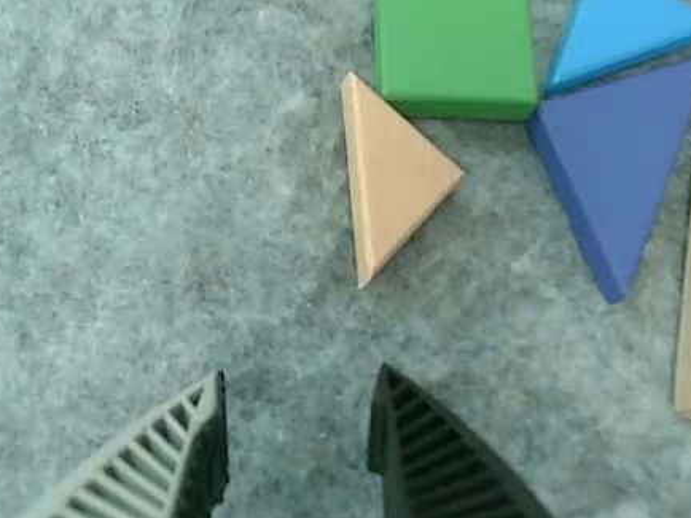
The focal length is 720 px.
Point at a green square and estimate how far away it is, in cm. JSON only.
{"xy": [454, 45], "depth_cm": 16.1}
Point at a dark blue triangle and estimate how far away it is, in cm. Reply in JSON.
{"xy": [605, 141], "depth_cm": 16.2}
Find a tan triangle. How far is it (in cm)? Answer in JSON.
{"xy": [400, 176], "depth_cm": 15.3}
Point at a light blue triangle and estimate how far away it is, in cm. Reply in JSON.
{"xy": [628, 24], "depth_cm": 16.8}
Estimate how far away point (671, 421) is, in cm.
15.8
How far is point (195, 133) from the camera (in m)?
0.16
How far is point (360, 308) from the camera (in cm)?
15.5
